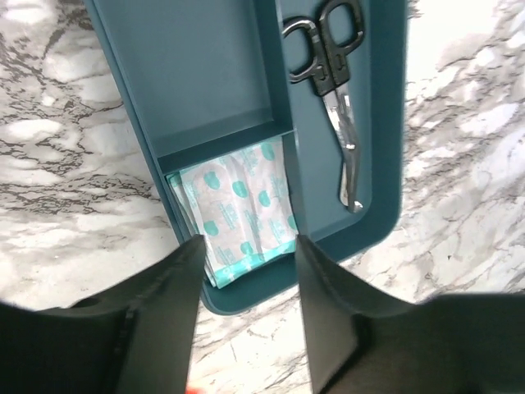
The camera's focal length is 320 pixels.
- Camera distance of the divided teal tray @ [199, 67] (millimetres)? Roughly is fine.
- Depth: 166 mm.
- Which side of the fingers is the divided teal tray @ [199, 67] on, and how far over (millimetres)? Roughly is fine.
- 27 mm left, approximately.
